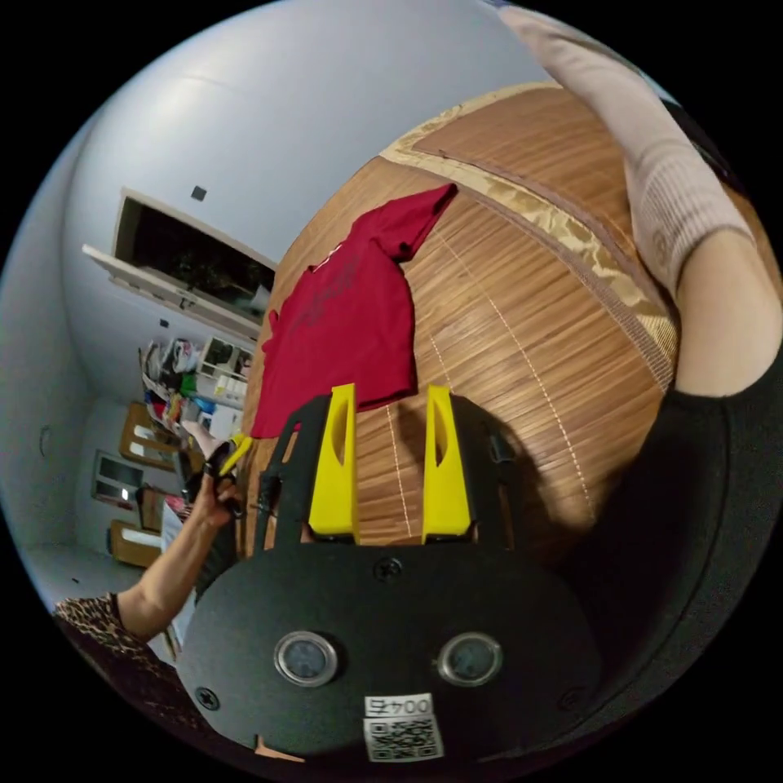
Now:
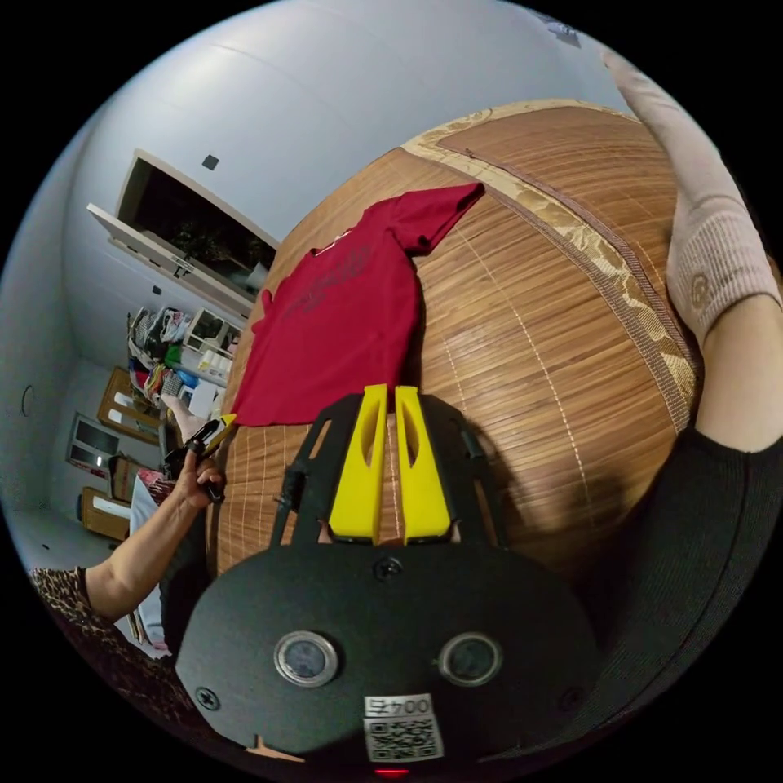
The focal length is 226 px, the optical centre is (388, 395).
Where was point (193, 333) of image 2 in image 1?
[205, 360]
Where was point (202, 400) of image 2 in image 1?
[222, 424]
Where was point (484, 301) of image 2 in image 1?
[463, 295]
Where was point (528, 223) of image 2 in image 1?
[499, 215]
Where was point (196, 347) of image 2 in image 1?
[210, 373]
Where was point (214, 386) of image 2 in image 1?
[231, 409]
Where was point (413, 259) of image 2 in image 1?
[400, 265]
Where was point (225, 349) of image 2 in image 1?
[238, 373]
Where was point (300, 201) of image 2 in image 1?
[292, 221]
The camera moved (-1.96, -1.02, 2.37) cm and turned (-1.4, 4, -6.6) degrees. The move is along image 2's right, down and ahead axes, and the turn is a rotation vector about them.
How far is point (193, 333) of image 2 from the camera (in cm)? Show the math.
In image 1: (205, 360)
Lens distortion: too large to triangulate
Depth ≈ 210.4 cm
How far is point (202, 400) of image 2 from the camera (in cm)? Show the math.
In image 1: (222, 424)
Lens distortion: too large to triangulate
Depth ≈ 224.5 cm
